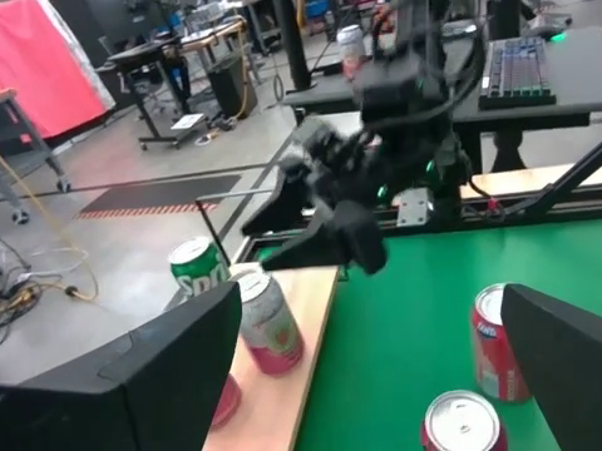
Trimming the image upward from its lower edge, which of the green can seen at <200, 269> or the red can seen at <498, 373> is the last to be trimmed off? the green can
If this photo were rotated 180 degrees, which would then sit nearer the bottom edge, the green can seen at <200, 269> or the red can seen at <498, 373>? the green can
Trading the positions of the green can seen at <200, 269> and the red can seen at <498, 373>, which of them, the red can seen at <498, 373> or the green can seen at <200, 269>, moves to the right? the green can
If this photo were printed mirror-reversed across a two-page spread, which page would the red can seen at <498, 373> be on, left or right? left
